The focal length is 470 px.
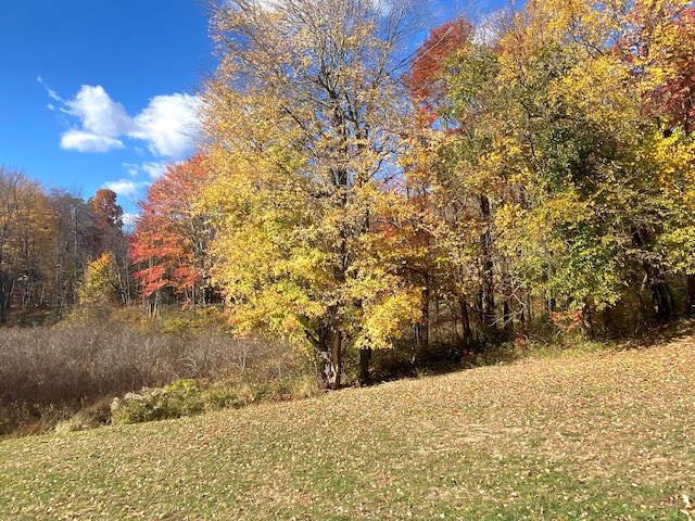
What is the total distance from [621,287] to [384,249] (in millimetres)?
6738

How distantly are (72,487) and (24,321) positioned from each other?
119 ft

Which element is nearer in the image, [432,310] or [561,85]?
[561,85]

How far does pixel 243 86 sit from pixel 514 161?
26.6 ft

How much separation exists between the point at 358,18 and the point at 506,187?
22.6 ft

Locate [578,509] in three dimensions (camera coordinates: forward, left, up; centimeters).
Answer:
(429, -213, -230)

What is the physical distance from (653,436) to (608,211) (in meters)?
6.90

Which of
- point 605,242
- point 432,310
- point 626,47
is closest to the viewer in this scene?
point 605,242

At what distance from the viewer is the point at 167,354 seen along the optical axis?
703 inches

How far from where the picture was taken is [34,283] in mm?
43094

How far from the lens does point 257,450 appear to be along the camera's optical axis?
7.68 metres

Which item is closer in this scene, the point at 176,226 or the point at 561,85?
the point at 561,85

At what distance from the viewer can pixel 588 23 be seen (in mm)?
13656

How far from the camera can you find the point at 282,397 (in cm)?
1345

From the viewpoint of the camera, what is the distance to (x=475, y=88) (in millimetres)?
15430

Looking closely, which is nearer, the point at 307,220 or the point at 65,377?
the point at 307,220

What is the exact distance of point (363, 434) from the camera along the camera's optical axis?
7.92 metres

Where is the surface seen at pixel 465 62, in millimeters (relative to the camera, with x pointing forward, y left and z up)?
(15586, -3942, 6630)

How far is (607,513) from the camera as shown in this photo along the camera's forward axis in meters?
4.12

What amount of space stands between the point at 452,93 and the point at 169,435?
1347 cm

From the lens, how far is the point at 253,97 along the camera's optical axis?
1276 centimetres

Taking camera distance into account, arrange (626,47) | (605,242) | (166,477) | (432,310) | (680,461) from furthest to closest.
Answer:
1. (432,310)
2. (626,47)
3. (605,242)
4. (166,477)
5. (680,461)

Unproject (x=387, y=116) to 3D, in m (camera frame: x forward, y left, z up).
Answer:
(13.19, -1.12, 4.07)
